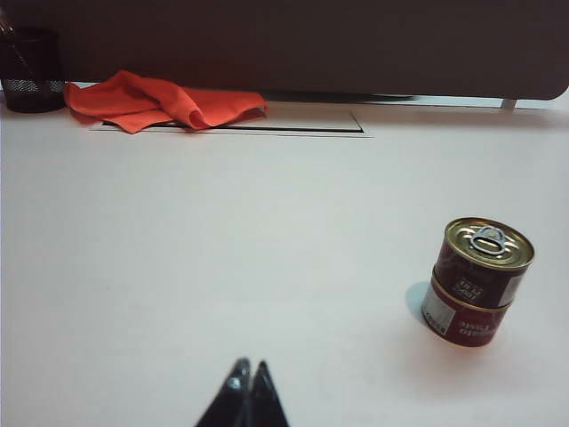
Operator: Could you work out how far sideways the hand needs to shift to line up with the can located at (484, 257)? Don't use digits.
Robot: Thirteen centimetres right
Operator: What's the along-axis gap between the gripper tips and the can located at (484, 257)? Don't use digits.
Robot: Fourteen centimetres
